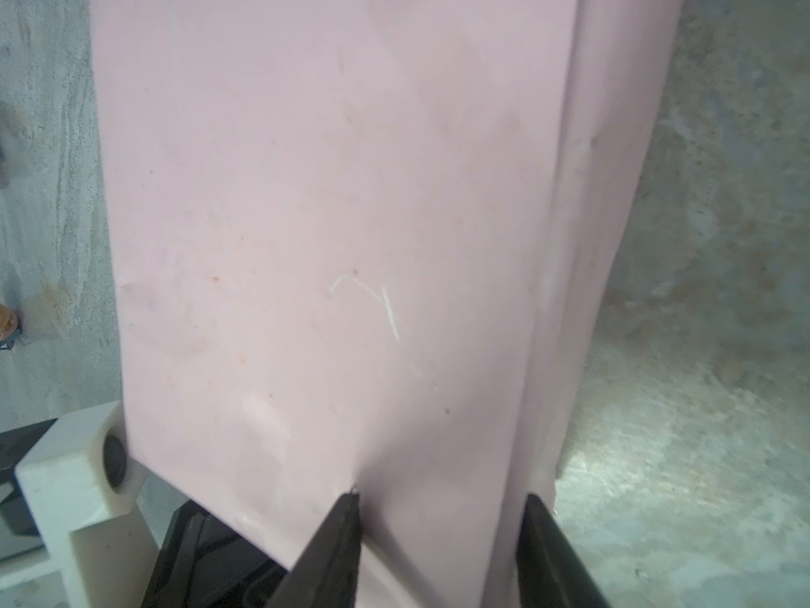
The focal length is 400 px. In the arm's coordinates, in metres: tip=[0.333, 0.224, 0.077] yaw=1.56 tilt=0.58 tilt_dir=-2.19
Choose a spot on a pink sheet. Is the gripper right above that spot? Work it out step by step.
Pink sheet: pixel (375, 110)
Spot straight below the gripper: (446, 517)
Error right in the image ≈ -0.010 m
Error up in the image ≈ 0.084 m
Image right, in the arm's axes = (cos(yaw), sin(yaw)) = (cos(1.56), sin(1.56)) = (0.011, 1.000)
Image up, in the arm's axes = (-sin(yaw), cos(yaw)) = (-1.000, 0.011)
Move = error right × image right + error up × image up = -0.010 × (0.011, 1.000) + 0.084 × (-1.000, 0.011) = (-0.084, -0.009) m
New position = tip + move = (0.333, 0.224) + (-0.084, -0.009) = (0.249, 0.215) m
Length of the move = √((-0.084)² + (-0.009)²) = 0.084 m
Lined up (within 0.02 m)? 0.084 ≥ 0.02, so no
